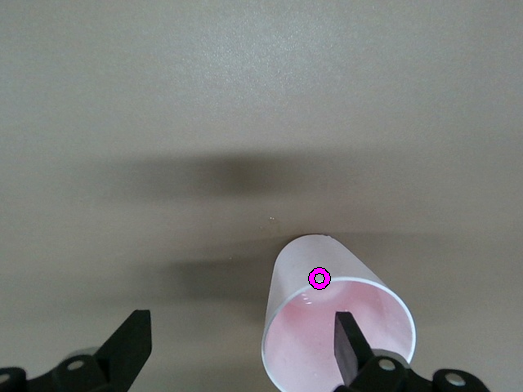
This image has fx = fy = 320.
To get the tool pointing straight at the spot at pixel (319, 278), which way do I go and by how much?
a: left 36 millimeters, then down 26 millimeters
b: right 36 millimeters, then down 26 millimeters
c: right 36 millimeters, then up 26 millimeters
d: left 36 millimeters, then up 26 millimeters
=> c
